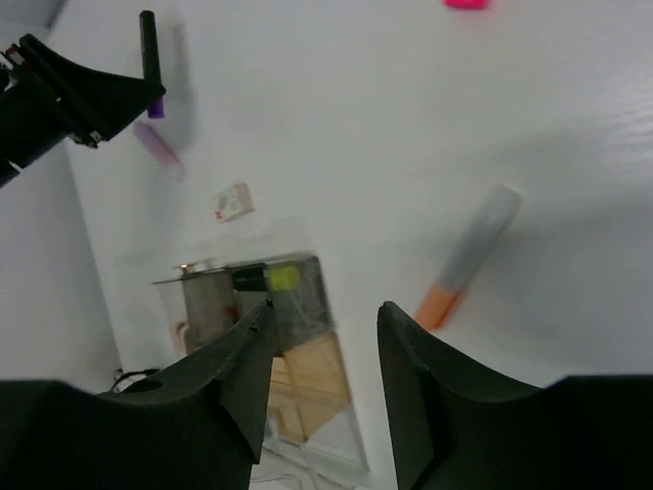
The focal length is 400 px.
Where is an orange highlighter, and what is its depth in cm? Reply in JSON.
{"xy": [497, 211], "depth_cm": 25.1}
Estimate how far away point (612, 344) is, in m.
0.23
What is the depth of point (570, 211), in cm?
22.6
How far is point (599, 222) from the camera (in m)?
0.22
